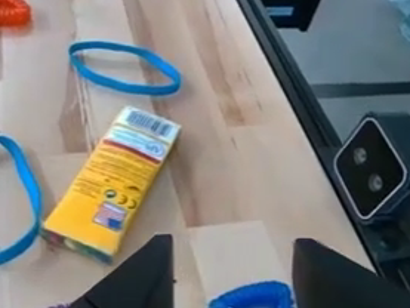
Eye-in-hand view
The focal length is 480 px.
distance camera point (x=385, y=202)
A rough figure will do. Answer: 24 cm
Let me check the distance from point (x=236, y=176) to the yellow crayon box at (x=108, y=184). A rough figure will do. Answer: 8 cm
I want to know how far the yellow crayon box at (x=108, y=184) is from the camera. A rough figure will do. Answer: 24 cm
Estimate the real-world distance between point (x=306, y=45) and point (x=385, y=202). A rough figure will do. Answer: 180 cm
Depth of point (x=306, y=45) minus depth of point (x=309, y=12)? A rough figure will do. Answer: 125 cm
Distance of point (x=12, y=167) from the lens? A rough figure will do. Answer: 25 cm
